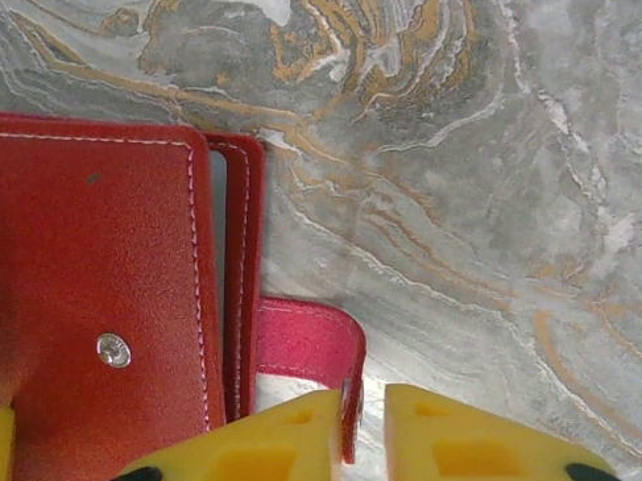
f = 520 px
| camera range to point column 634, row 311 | 12.0 cm |
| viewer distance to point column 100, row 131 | 11.2 cm |
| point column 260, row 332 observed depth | 13.6 cm |
